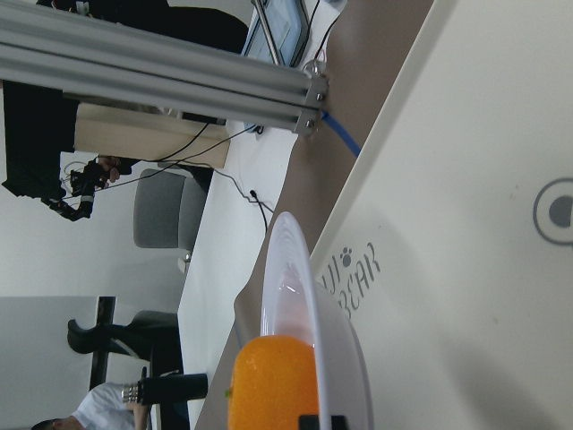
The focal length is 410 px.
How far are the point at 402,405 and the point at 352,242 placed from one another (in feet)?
0.433

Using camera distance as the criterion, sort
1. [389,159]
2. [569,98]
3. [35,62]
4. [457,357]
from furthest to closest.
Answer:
[35,62] > [389,159] > [457,357] > [569,98]

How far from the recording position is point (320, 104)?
17.07 inches

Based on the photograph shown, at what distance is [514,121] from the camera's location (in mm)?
231

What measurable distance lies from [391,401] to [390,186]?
0.511 feet

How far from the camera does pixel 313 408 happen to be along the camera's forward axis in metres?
0.168

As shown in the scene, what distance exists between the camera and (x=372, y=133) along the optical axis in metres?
0.337

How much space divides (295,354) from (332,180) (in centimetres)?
24.4

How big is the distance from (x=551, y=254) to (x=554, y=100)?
7.9 centimetres

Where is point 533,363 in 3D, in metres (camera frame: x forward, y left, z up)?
(0.208, -0.124, -0.076)

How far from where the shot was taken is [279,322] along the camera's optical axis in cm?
25.7

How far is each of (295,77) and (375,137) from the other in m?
0.122

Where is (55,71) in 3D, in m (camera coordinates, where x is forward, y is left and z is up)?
(0.373, 0.209, 0.129)

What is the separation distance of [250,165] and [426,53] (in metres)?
0.545

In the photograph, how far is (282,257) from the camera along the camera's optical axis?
0.839ft

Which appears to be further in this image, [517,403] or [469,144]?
[469,144]

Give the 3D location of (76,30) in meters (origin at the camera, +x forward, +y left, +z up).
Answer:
(0.363, 0.185, 0.162)

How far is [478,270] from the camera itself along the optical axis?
241mm

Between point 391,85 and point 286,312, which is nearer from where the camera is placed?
point 286,312

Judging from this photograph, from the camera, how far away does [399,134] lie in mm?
316

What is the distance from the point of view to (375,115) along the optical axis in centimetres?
35.3

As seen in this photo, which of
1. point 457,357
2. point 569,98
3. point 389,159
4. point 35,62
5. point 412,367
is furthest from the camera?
point 35,62

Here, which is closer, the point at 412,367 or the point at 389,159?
the point at 412,367
